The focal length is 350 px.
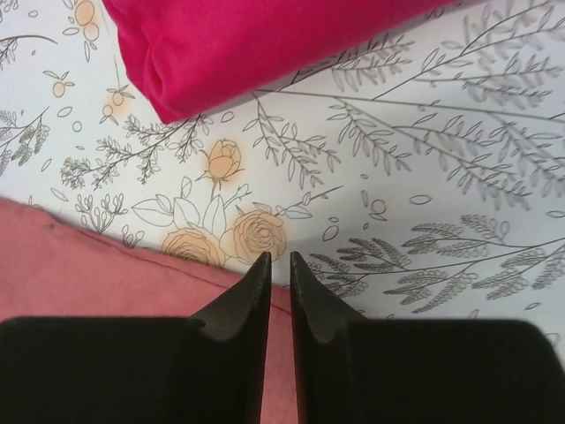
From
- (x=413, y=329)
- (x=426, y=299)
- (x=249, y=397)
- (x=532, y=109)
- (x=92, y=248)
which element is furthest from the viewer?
(x=92, y=248)

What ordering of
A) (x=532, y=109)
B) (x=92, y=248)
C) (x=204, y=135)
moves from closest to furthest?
1. (x=532, y=109)
2. (x=204, y=135)
3. (x=92, y=248)

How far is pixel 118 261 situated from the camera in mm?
190

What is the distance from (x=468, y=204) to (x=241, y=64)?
103 millimetres

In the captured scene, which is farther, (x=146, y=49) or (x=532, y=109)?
(x=146, y=49)

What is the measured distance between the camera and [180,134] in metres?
0.168

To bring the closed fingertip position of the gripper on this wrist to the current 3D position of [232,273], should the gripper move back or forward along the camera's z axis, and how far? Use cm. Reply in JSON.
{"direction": "forward", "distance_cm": 2.1}

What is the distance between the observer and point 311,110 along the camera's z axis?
14.7cm

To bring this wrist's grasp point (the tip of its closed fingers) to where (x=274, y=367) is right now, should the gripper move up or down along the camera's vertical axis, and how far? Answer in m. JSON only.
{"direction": "down", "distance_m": 0.055}

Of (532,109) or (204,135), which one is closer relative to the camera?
(532,109)

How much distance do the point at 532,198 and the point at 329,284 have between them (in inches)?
3.38

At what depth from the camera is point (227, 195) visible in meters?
0.165

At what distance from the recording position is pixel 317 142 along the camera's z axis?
148mm

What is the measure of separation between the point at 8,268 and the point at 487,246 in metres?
0.273

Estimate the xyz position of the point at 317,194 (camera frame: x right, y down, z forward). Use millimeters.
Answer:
(15, -9, 152)

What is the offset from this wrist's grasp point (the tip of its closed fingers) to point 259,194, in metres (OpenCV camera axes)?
(-0.009, -0.029, 0.011)

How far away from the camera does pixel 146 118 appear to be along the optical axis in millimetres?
173

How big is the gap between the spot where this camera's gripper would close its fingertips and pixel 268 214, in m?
0.023

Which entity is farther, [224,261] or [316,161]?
[224,261]

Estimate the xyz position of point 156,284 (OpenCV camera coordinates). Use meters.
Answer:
(-0.068, 0.037, 0.185)

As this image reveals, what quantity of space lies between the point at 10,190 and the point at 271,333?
183 mm

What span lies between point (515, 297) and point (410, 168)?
6.4 cm

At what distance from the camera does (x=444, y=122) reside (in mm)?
132

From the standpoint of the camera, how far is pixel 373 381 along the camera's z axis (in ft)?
0.102

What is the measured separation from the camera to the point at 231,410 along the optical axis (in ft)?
0.210

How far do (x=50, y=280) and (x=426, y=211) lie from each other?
217 millimetres

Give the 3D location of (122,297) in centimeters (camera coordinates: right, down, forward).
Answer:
(-9.1, 4.6, 19.5)
